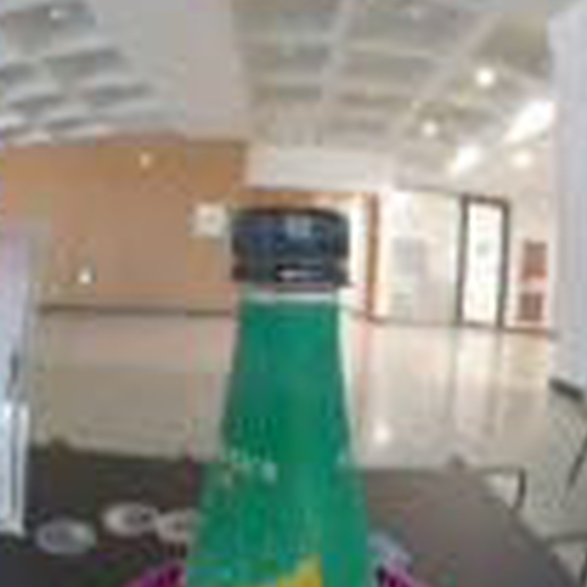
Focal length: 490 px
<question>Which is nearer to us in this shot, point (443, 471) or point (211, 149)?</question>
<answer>point (443, 471)</answer>
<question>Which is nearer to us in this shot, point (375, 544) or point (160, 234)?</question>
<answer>point (375, 544)</answer>
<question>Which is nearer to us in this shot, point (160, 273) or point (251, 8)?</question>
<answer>point (251, 8)</answer>
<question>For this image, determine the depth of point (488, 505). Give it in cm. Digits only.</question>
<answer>56</answer>
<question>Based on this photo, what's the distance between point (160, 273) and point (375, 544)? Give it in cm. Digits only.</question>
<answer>676</answer>
